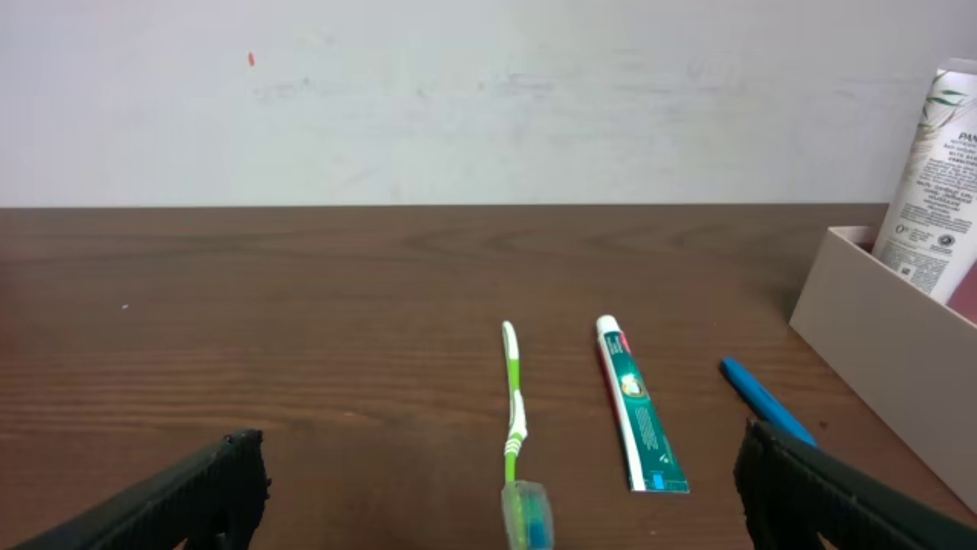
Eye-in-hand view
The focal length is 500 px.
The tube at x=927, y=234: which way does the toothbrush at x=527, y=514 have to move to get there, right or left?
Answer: Right
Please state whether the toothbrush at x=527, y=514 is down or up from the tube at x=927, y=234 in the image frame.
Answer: Down
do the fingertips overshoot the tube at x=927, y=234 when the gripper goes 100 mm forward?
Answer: No
